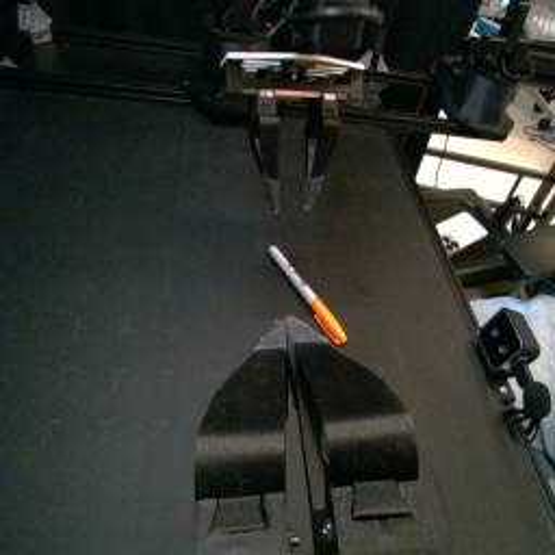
Input: i need the depth for the surface at <152, 469>
No need to be exact.
Output: Roughly 309 mm.
Input: Need the closer of the surface at <120, 469> and the pen at <308, 293> to the camera.
Output: the surface at <120, 469>
Input: Estimate the distance that separates the surface at <107, 458> and the pen at <308, 293>. No need to be exact.
Output: Best guess: 256 mm.
Input: quick q: the surface at <107, 458> farther from cam than the surface at <22, 161>?
Output: No.
Input: 600 mm — is the surface at <462, 447> closer than that to the camera?
Output: Yes.
Input: Estimate how far from the lens the surface at <441, 421> is. No need to be exact.
Output: The camera is 375 mm from the surface at <441, 421>.
